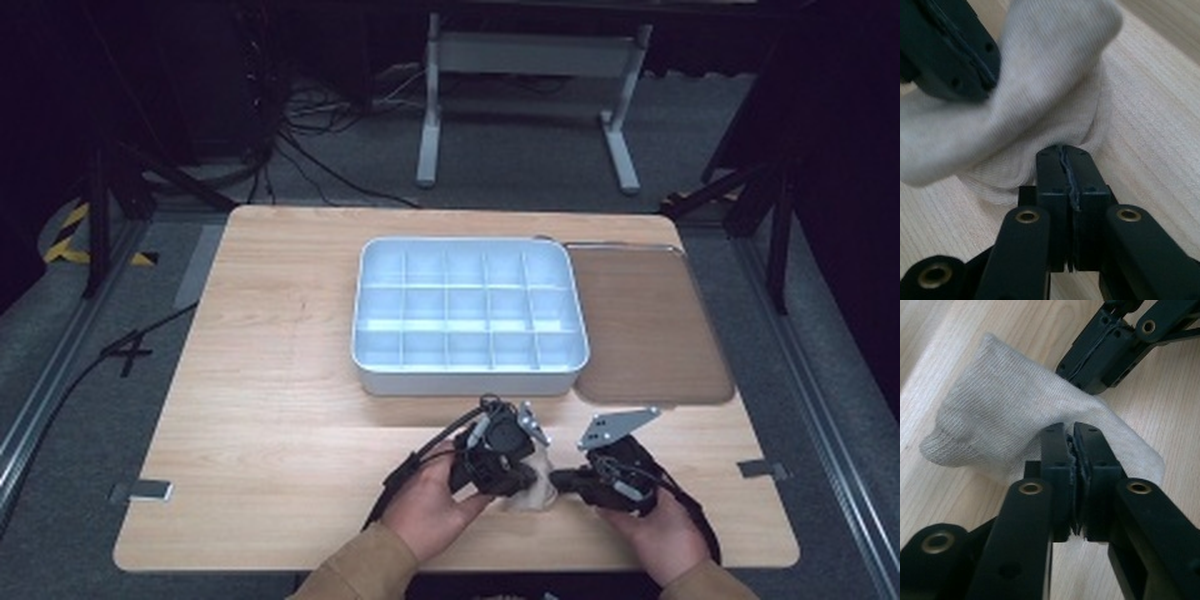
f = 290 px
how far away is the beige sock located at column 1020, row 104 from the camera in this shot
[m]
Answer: around 0.085 m
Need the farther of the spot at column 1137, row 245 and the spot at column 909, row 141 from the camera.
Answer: the spot at column 909, row 141
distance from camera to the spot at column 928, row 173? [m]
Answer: around 0.088 m
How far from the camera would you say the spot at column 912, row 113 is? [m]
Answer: around 0.090 m
